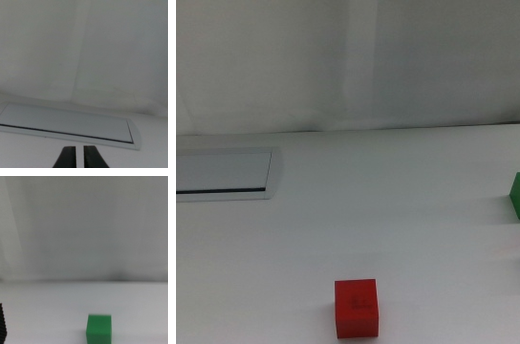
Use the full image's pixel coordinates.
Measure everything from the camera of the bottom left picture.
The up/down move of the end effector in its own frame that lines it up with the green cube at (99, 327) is 20.4 cm down.
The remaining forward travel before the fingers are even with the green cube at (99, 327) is 25.6 cm.
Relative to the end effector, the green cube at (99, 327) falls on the right.
